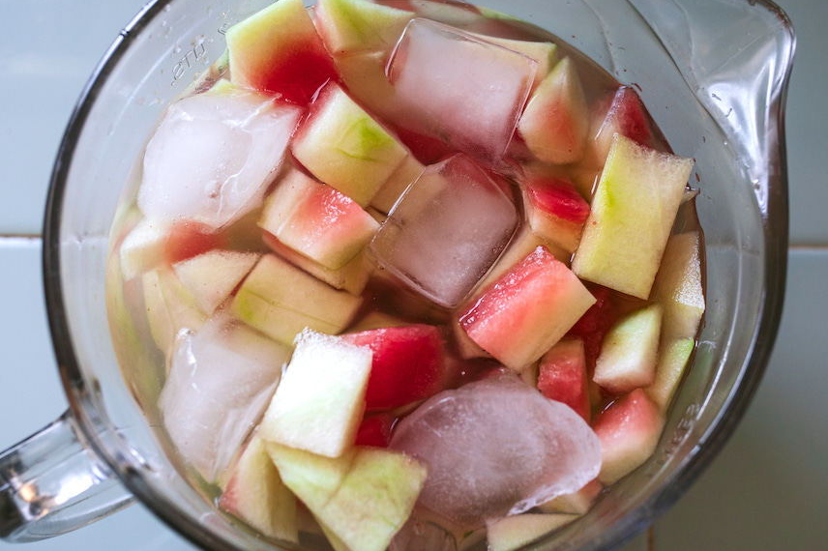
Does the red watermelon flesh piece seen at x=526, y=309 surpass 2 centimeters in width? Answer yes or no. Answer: Yes.
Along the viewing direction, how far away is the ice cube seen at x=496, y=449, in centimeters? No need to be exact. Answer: 27
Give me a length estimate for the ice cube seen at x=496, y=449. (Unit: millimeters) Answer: 54
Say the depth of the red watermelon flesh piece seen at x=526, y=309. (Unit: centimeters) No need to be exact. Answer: 27
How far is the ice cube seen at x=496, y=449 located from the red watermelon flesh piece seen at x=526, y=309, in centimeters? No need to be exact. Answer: 4
